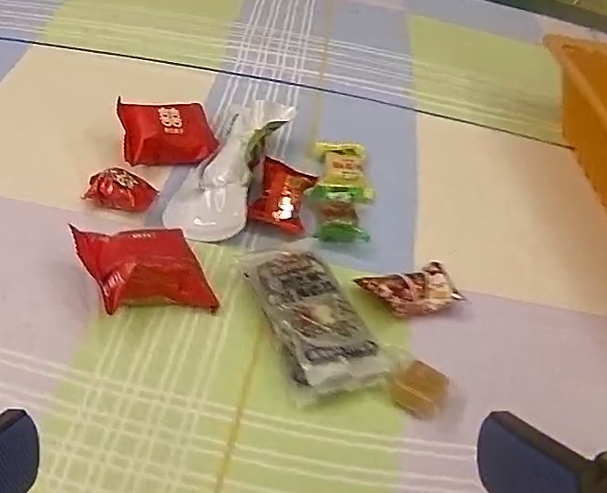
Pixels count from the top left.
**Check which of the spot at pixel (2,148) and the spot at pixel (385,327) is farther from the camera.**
The spot at pixel (2,148).

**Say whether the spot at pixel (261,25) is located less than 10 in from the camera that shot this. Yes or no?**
No.

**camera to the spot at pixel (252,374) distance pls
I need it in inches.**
12.1 in.

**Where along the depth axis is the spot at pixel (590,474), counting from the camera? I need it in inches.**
3.8 in.

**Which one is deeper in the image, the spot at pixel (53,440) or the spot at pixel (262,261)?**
The spot at pixel (262,261).

